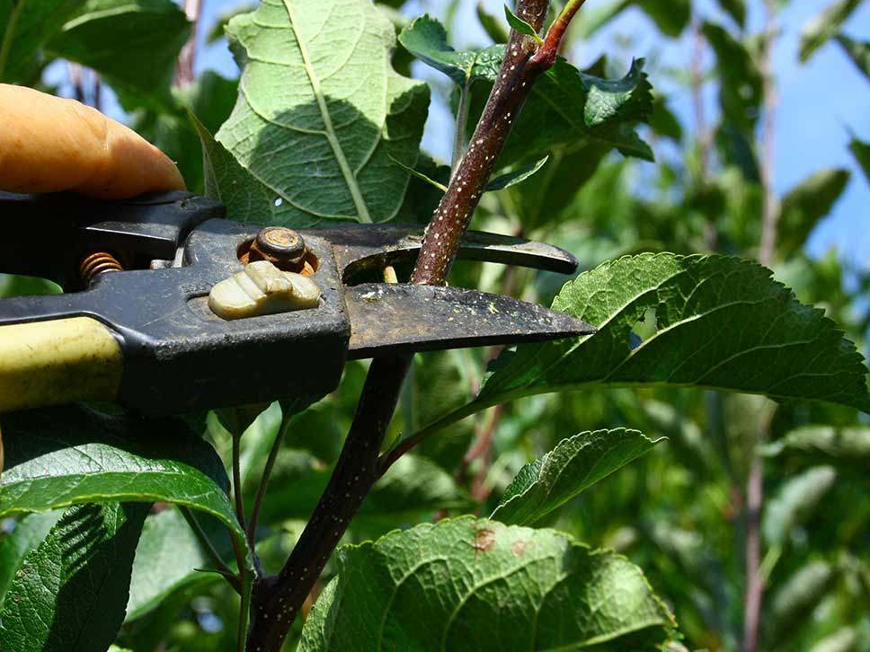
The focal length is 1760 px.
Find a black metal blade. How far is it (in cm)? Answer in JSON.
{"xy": [408, 244], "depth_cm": 39.1}
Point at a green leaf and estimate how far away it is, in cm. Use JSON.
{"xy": [108, 462], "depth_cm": 32.6}
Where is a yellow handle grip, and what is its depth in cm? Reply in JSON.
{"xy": [48, 362], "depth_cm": 32.2}
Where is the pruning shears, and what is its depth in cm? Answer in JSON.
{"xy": [207, 301], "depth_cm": 35.0}
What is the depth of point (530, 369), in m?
0.385
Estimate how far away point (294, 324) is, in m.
0.341
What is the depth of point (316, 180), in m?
0.435
